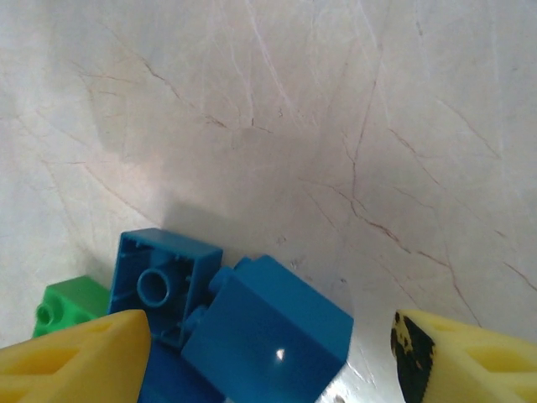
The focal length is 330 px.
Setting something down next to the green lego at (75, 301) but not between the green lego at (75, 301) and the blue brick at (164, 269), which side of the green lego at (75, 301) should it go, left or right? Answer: left
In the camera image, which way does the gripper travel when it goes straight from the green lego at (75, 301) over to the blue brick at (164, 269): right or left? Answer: right
